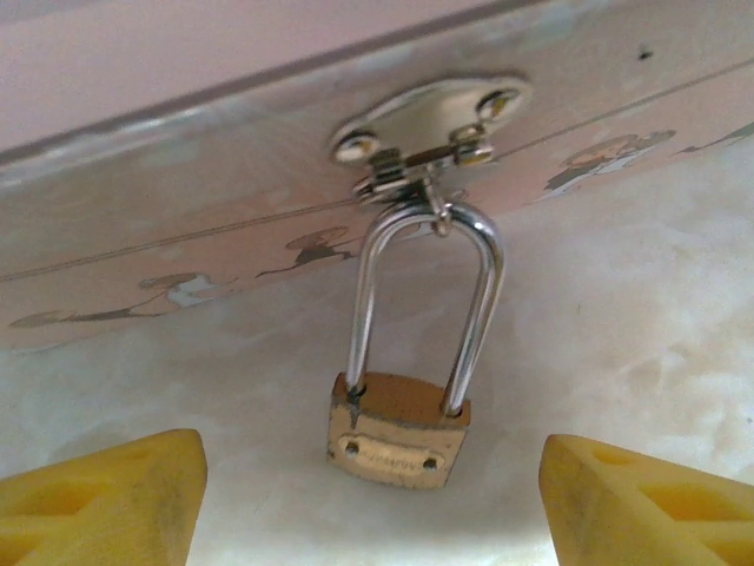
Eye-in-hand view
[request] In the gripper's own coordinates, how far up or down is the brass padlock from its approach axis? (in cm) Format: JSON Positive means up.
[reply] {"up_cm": 0.3}
